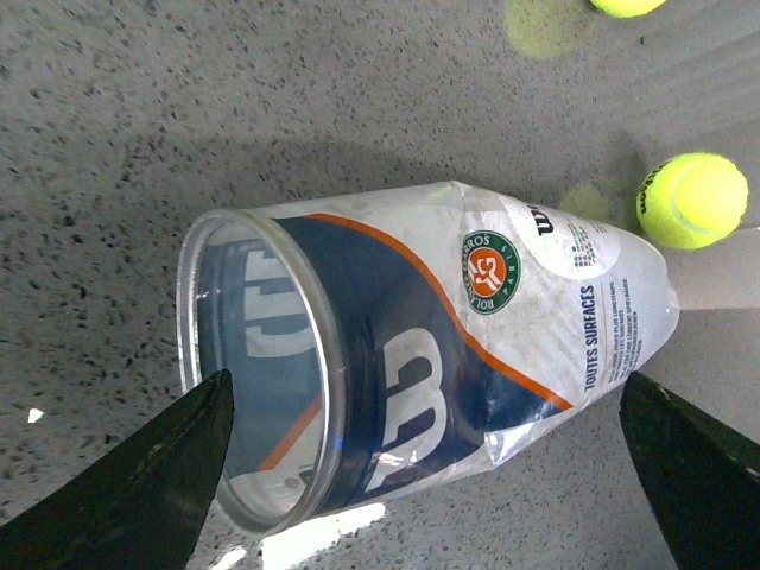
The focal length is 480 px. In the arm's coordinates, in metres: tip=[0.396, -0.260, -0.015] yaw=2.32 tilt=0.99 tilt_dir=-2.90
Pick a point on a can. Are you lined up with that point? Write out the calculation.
Can: at (405, 335)
Going straight down, the gripper lands at: (393, 394)
Offset right in the image ≈ 0.002 m
Offset up in the image ≈ 0.014 m
Image right, in the arm's axes = (cos(yaw), sin(yaw)) = (cos(2.32), sin(2.32)) = (-0.681, 0.732)
Image up, in the arm's axes = (-sin(yaw), cos(yaw)) = (-0.732, -0.681)
Move = offset right × image right + offset up × image up = 0.002 × (-0.681, 0.732) + 0.014 × (-0.732, -0.681) = (-0.012, -0.008) m
New position = tip + move = (0.396, -0.260) + (-0.012, -0.008) = (0.384, -0.268) m
Length of the move = √((-0.012)² + (-0.008)²) = 0.014 m
Lined up (within 0.02 m)? 0.014 < 0.02, so yes
